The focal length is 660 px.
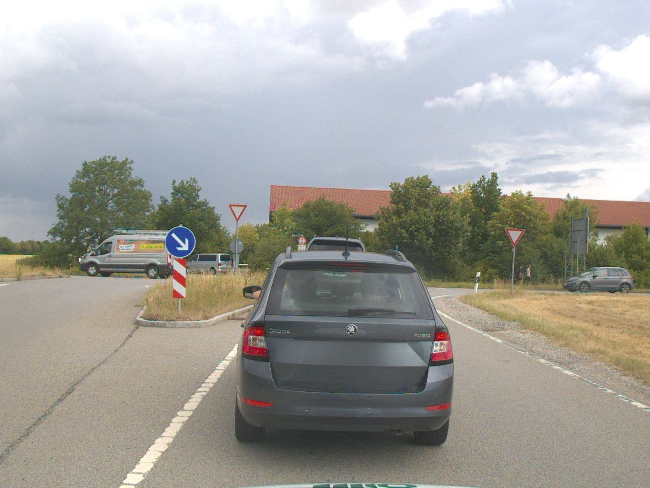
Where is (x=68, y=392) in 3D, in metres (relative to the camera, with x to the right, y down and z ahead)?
(-2.59, 1.43, 6.66)

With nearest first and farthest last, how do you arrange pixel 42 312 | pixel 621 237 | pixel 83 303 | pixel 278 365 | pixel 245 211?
pixel 278 365 → pixel 42 312 → pixel 83 303 → pixel 245 211 → pixel 621 237

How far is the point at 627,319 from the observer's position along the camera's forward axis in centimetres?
1871

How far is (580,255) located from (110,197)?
3811 centimetres

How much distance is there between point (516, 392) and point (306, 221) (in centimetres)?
5177

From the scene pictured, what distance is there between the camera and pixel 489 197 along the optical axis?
2318 inches

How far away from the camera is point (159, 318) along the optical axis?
12.6 meters

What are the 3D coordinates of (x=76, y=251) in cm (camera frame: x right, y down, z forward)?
(-1847, 55, 4902)

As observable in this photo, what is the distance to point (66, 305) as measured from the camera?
53.2ft

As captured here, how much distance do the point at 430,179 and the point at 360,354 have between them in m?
49.8

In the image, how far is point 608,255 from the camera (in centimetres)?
5221

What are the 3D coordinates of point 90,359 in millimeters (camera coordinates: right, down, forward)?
(-3057, 1432, 8574)

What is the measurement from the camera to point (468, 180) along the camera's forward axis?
2602 inches

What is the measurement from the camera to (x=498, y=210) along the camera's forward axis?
59.1 metres

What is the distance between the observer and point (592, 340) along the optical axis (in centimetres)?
1339

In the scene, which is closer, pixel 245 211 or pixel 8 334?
pixel 8 334

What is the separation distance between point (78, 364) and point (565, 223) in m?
53.4

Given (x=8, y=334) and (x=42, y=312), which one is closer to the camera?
(x=8, y=334)

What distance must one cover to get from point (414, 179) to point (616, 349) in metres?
41.9

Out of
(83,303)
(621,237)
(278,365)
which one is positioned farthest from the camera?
(621,237)

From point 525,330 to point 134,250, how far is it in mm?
28751

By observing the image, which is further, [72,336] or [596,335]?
[596,335]

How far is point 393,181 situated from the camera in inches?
2097
